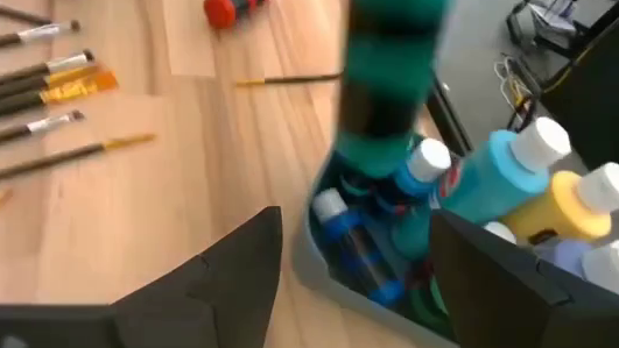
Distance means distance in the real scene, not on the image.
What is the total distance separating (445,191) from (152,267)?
0.212m

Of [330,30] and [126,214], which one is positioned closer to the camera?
[126,214]

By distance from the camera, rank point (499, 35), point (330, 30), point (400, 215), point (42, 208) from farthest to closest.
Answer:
point (499, 35), point (330, 30), point (400, 215), point (42, 208)

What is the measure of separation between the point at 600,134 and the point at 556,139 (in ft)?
7.468

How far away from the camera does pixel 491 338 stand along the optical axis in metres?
0.072

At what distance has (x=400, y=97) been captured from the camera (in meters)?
0.196

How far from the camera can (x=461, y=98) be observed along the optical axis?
1974 millimetres

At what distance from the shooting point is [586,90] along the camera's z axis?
199.6 centimetres

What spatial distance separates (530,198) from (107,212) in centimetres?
28.9

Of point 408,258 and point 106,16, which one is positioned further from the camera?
point 106,16

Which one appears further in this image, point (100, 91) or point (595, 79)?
point (595, 79)

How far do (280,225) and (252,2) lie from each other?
374mm

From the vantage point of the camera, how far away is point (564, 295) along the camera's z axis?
58mm

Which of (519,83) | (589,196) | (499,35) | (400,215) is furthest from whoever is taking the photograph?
(499,35)

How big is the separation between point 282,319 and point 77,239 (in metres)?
0.151

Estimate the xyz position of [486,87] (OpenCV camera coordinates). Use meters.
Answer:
(1.014, -0.492, 2.111)

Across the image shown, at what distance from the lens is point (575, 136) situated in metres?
2.082

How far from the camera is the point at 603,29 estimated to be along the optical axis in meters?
2.118

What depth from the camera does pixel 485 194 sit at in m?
0.239

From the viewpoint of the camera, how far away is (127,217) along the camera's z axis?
276 mm

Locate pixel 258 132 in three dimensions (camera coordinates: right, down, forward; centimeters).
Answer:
(-4.7, -3.9, 35.5)

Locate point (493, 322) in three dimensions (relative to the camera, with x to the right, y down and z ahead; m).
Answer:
(0.036, 0.029, 0.071)

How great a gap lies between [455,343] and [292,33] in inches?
14.31
